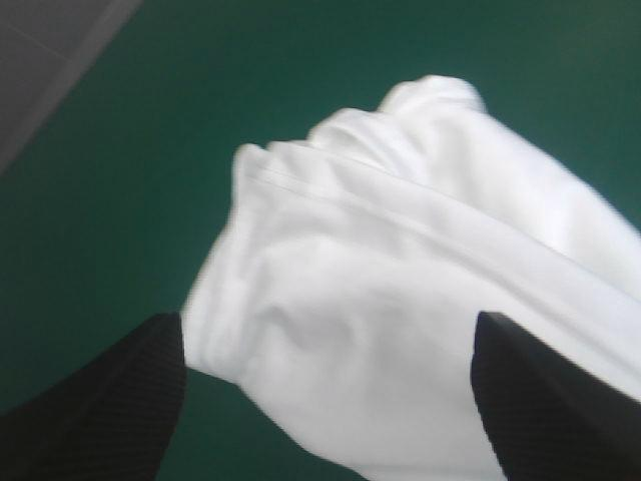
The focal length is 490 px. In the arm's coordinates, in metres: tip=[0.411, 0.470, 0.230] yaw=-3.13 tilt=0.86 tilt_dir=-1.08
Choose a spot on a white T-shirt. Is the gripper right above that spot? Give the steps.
White T-shirt: at (401, 301)
Spot straight below the gripper: (455, 379)
Gap right in the image ~ -0.024 m
Gap up in the image ~ 0.038 m
Image right, in the arm's axes = (cos(yaw), sin(yaw)) = (cos(-3.13), sin(-3.13)) = (-1.000, -0.012)
Image up, in the arm's axes = (-sin(yaw), cos(yaw)) = (0.012, -1.000)
Move = gap right * image right + gap up * image up = -0.024 * (-1.000, -0.012) + 0.038 * (0.012, -1.000) = (0.024, -0.038) m
New position = tip + move = (0.411, 0.470) + (0.024, -0.038) = (0.435, 0.432) m
Length of the move = sqrt(0.024**2 + (-0.038)**2) = 0.045 m
Lined up (within 0.02 m)? 0.045 >= 0.02, so no
